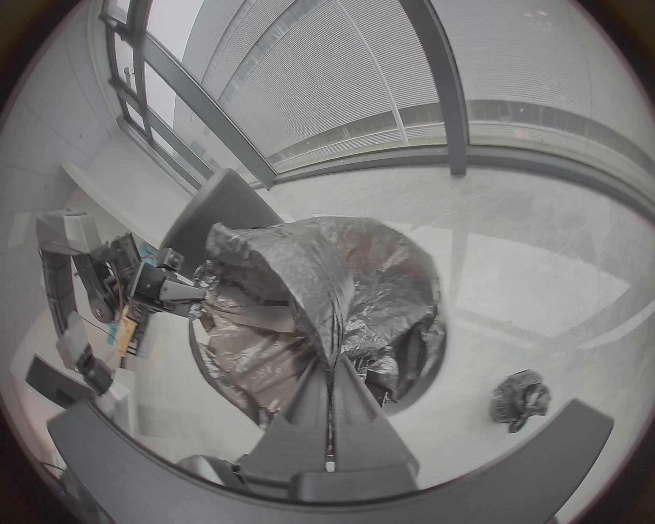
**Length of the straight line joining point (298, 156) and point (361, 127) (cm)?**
Just about 57.1 cm.

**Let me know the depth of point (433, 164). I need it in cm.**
About 62.5 cm.

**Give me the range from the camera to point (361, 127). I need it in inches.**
I'd say 28.7 in.

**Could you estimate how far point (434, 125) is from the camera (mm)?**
Estimated at 536 mm.

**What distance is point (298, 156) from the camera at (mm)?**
Approximately 1149 mm.

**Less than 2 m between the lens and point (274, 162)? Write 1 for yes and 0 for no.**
1

